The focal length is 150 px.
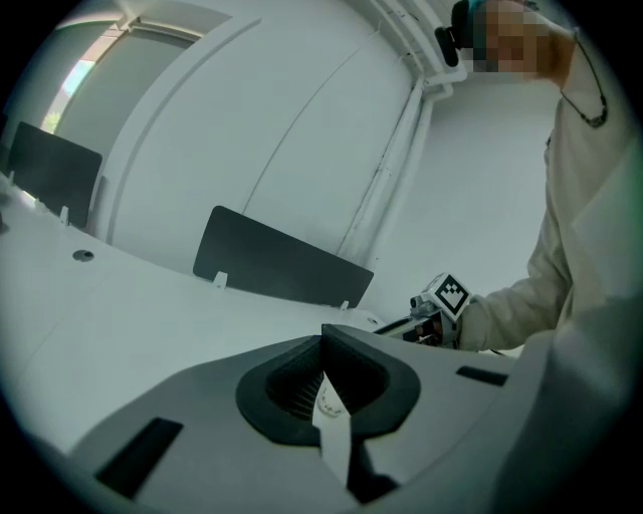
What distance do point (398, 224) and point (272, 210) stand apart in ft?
2.892

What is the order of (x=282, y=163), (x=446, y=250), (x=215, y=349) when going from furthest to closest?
(x=446, y=250), (x=282, y=163), (x=215, y=349)

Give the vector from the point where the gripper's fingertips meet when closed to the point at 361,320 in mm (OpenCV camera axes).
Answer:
(196, 306, 634)

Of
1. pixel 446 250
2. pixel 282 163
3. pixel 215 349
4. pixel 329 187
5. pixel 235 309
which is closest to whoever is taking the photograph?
pixel 215 349

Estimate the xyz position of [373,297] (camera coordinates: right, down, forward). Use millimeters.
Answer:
(350, 311, 993)

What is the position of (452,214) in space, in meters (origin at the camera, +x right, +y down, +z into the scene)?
(0.836, -0.247, 0.783)

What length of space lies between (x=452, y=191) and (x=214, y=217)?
131.7 cm

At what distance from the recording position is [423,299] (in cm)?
25.4

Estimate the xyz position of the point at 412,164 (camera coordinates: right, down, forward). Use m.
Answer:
(0.618, -0.611, 0.865)

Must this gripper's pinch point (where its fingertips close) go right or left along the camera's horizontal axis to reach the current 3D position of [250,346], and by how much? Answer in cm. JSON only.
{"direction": "left", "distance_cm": 17.3}

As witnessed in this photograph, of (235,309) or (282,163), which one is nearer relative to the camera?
(235,309)

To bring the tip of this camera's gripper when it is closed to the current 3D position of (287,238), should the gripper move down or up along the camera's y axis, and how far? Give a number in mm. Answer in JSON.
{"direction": "up", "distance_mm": 103}

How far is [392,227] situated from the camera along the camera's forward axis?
875 mm

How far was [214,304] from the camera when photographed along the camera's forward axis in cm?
35.7

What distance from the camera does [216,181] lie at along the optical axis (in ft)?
1.430

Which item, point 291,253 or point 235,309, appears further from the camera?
point 291,253

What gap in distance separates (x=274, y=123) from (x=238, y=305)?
0.668 meters

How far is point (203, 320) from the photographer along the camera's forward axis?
286 millimetres

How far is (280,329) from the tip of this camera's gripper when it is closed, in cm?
37.2

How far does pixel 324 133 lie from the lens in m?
0.579

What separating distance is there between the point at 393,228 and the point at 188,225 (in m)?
1.019

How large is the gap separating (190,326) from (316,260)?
1.523ft

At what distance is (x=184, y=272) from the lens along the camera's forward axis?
45.1cm

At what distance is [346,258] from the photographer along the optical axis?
29.58 inches

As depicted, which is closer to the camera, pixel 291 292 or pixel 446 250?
pixel 291 292

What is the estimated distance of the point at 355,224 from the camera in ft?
2.596

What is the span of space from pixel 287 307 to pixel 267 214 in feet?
1.226
